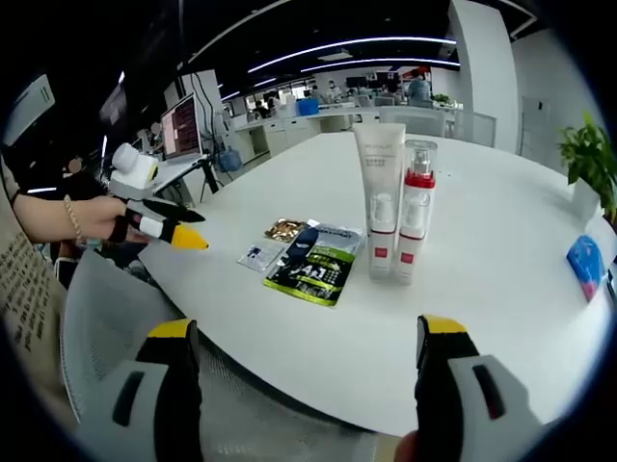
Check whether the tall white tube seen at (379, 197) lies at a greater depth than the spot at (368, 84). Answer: No.
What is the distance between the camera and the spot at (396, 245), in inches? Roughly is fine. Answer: 9 inches.
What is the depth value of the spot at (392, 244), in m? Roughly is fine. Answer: 0.21 meters.
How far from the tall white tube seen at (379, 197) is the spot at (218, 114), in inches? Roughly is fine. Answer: 167 inches.
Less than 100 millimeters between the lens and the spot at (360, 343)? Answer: No.
